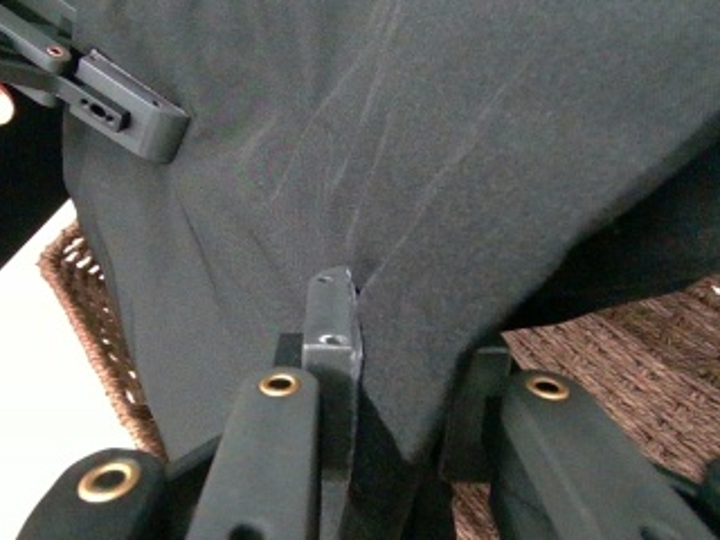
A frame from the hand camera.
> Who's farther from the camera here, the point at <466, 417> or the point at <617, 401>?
the point at <617, 401>
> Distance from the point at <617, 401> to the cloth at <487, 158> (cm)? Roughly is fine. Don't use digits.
twenty-four centimetres
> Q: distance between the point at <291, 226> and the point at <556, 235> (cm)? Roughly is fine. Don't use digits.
eleven centimetres
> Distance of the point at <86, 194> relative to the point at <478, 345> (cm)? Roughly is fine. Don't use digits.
nineteen centimetres
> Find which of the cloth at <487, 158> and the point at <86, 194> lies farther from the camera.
the point at <86, 194>
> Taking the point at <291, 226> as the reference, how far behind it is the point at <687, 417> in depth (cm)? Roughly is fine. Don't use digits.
nine centimetres
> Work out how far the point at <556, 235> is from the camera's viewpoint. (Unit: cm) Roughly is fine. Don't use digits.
seven centimetres
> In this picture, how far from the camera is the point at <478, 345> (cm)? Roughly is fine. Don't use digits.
seven centimetres
